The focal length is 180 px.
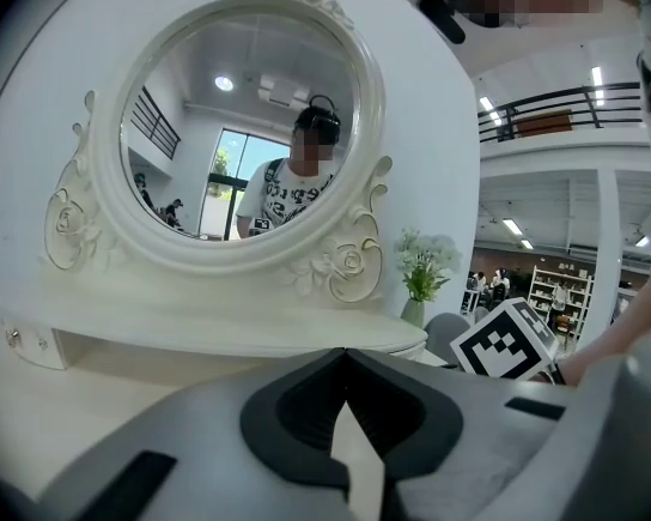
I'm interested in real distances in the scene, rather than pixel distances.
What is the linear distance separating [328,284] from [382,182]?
22.9 centimetres

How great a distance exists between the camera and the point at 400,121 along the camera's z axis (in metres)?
0.360

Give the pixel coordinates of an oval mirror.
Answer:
(244, 121)

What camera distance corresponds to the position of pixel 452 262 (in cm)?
28.4

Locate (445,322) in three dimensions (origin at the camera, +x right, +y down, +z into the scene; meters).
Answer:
(0.456, 0.242, 0.583)

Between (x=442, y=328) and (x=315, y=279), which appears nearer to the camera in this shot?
(x=315, y=279)

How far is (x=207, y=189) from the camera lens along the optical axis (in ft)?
0.864

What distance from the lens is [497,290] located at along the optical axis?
3039 millimetres

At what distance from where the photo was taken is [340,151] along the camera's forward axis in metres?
0.315

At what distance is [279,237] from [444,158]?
571 mm

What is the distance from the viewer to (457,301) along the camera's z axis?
0.649 meters

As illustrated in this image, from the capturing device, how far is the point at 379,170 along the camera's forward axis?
32.9 centimetres

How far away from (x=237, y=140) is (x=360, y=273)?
33.1cm

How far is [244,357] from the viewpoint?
190 mm

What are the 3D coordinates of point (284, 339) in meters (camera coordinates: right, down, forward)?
(-0.055, 0.103, 0.225)

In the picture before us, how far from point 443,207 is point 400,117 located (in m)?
0.299

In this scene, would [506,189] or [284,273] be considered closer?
[284,273]
